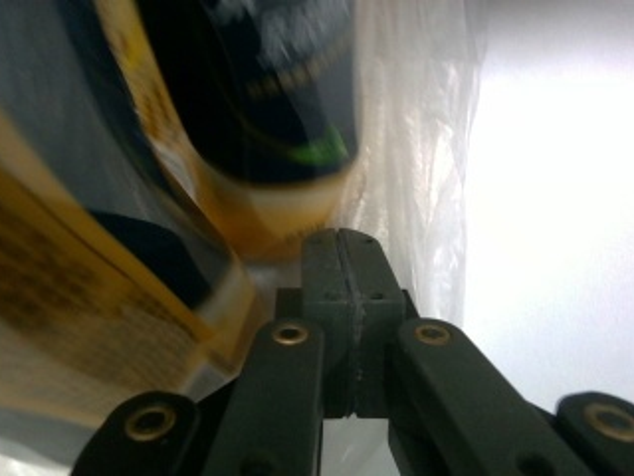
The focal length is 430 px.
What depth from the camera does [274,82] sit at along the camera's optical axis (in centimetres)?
8.3

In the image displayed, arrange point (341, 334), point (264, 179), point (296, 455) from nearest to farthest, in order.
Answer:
1. point (296, 455)
2. point (341, 334)
3. point (264, 179)

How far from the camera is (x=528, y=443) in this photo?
2.05 inches

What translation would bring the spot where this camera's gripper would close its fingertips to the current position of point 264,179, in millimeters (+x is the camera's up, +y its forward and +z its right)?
(21, -12, -16)

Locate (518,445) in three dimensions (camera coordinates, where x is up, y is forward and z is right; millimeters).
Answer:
(-24, 52, 24)

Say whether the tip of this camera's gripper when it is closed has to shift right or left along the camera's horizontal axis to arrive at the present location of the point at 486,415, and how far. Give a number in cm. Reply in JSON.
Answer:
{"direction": "right", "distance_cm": 1.8}

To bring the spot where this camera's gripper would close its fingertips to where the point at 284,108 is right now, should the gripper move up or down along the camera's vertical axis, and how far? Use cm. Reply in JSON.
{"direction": "up", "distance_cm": 3.4}

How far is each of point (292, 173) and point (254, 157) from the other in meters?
0.01

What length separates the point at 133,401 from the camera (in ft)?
0.20

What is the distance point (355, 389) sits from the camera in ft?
0.28

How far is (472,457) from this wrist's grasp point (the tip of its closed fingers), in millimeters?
67

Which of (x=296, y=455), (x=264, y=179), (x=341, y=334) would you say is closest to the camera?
(x=296, y=455)

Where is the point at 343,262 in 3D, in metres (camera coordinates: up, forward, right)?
(-0.005, 0.095, 0.006)

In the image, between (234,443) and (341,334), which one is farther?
(341,334)

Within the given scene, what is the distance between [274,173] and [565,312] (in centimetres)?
16.1

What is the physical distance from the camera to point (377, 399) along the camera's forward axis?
0.279 feet

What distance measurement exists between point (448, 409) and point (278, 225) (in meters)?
0.05

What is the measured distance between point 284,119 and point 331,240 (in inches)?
1.39

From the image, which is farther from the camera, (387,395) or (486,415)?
(387,395)

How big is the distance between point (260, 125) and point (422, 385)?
0.06 m

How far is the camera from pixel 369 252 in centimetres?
10.2

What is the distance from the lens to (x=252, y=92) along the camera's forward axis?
0.274ft

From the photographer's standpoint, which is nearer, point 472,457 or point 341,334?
point 472,457

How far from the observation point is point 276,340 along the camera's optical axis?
70 mm

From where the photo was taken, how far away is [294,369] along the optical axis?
0.06 meters

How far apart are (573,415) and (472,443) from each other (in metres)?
0.02

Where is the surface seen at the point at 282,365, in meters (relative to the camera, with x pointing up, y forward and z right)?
(-0.019, 0.064, -0.005)
